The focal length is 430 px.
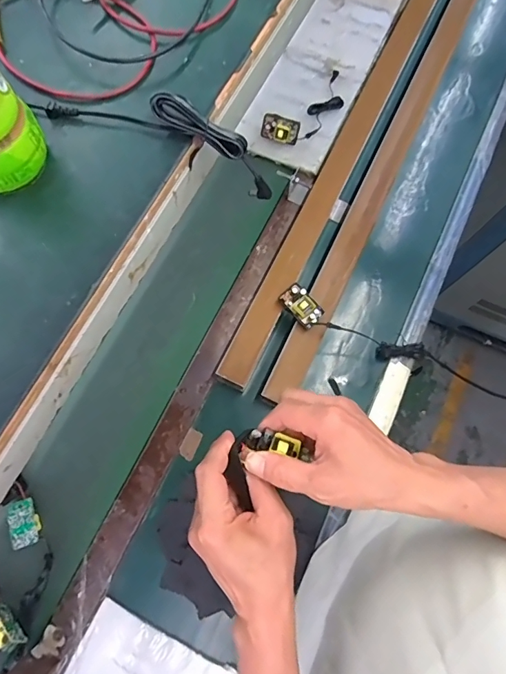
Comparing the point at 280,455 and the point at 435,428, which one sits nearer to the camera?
the point at 280,455

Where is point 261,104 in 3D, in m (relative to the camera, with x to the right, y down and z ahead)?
(0.018, -0.490, 0.908)

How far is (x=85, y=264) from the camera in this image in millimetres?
296

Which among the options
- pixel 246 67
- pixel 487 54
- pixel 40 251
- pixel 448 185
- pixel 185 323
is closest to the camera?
pixel 40 251

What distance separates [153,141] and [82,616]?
653 millimetres

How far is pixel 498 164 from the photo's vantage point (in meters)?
1.084

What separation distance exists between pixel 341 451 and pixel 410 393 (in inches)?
52.79

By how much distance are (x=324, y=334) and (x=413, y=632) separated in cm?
45.8

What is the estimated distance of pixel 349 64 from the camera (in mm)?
952

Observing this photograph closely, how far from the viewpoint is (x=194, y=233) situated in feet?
2.535

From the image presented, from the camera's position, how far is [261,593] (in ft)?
1.155

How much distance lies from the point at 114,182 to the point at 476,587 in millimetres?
424

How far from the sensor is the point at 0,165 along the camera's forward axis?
0.912 feet

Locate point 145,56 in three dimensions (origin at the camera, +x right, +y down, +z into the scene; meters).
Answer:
(-0.087, -0.229, 0.352)

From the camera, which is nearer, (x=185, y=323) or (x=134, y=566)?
(x=134, y=566)

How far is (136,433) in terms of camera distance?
29.52 inches

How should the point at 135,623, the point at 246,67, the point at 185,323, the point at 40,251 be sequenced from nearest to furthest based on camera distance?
the point at 40,251 → the point at 246,67 → the point at 135,623 → the point at 185,323

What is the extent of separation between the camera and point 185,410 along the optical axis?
2.367ft

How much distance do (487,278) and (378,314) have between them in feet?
2.291

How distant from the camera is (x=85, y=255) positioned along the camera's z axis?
0.978 feet

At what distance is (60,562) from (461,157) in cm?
105.8

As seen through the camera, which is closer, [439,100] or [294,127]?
[294,127]

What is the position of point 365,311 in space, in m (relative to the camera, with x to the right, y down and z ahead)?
(0.202, -0.045, 0.773)
